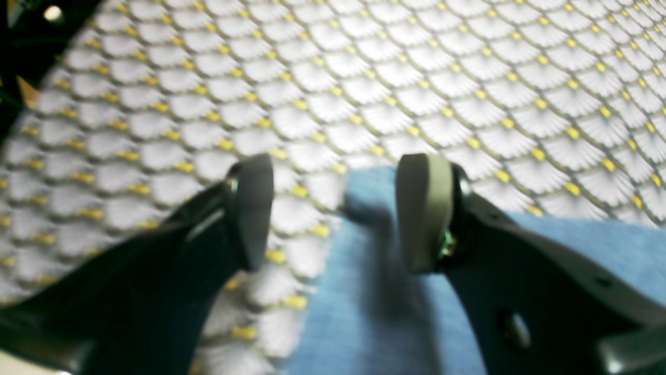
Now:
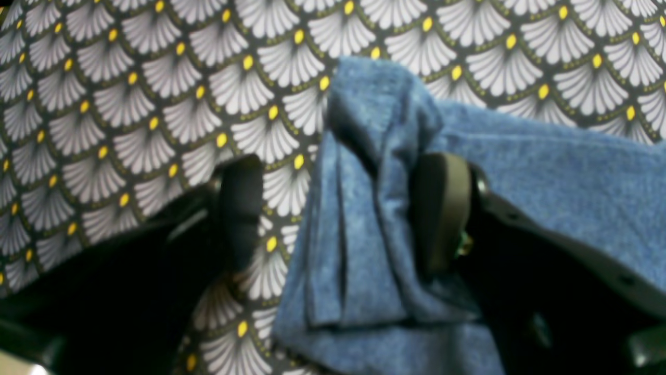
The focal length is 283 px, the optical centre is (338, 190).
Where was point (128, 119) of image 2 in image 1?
out of view
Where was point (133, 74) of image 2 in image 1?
out of view
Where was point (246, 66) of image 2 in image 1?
out of view
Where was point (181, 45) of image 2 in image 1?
out of view
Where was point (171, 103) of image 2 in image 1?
out of view
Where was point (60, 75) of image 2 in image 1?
out of view
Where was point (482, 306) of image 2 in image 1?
on the gripper
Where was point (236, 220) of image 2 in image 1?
on the gripper
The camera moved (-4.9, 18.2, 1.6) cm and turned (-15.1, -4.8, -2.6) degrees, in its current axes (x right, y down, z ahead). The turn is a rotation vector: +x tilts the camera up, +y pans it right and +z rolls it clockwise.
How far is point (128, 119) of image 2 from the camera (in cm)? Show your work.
In image 1: out of view, so can't triangulate
Depth by eye ≈ 14.4 cm
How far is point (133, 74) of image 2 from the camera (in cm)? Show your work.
In image 1: out of view, so can't triangulate
Depth by eye ≈ 14.6 cm
